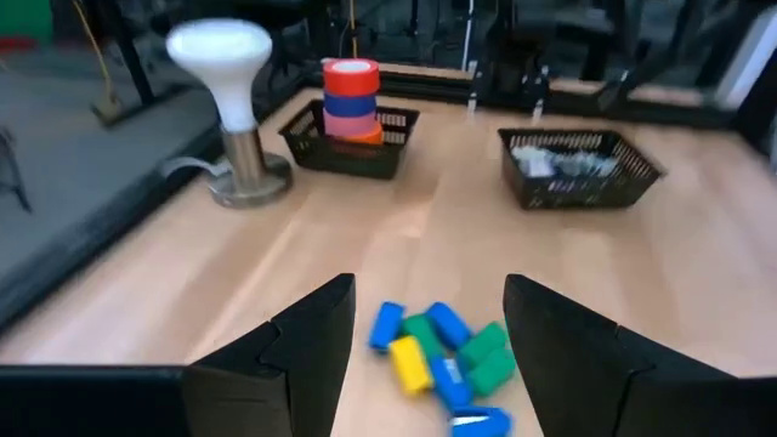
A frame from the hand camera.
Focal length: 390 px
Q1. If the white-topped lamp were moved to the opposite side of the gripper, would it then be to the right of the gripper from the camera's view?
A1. yes

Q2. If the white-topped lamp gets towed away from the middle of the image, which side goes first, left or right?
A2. left

